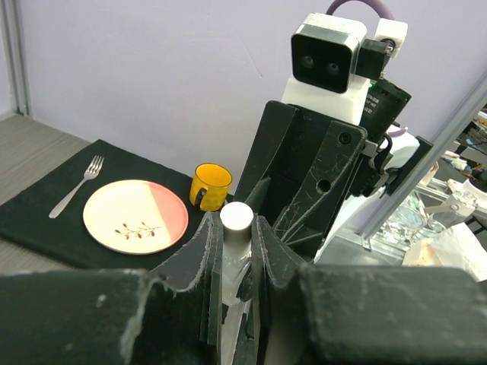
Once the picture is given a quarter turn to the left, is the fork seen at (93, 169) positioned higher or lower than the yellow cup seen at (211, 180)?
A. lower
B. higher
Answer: A
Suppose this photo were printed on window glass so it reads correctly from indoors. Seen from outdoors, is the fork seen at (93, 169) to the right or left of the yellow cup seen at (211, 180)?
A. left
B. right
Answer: B
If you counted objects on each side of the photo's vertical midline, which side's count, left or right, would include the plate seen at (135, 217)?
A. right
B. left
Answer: B
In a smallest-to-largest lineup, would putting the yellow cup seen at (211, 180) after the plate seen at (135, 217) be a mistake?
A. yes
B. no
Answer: A
